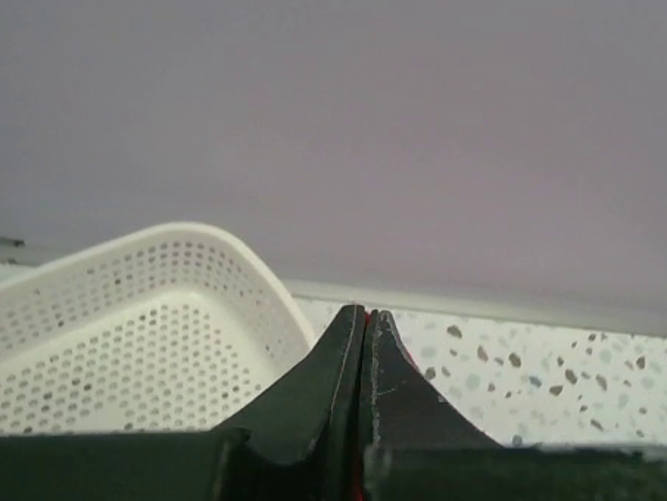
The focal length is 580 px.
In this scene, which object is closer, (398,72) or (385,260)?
(398,72)

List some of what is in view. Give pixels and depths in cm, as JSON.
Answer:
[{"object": "white lattice basket", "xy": [94, 324], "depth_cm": 58.7}]

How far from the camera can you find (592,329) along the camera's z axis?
2.316 feet

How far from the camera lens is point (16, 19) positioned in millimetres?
451

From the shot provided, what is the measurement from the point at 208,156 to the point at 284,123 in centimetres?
8.5

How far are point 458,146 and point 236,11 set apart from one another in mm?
228

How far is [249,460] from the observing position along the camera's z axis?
4.1 cm

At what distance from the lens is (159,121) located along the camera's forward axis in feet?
1.708

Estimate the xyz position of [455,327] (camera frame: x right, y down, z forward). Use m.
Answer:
(0.145, 0.091, 0.670)

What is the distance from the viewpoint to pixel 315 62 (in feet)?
1.533

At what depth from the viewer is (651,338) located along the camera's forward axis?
0.714 m

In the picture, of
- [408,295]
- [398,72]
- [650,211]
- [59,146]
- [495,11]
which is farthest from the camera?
[408,295]

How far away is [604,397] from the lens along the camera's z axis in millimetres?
645

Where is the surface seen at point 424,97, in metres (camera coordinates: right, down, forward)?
(0.080, -0.133, 0.489)

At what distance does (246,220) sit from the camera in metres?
0.616

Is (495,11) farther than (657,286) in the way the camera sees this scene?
No

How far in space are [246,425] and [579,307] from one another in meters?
0.722

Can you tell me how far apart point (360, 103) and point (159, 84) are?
0.552ft
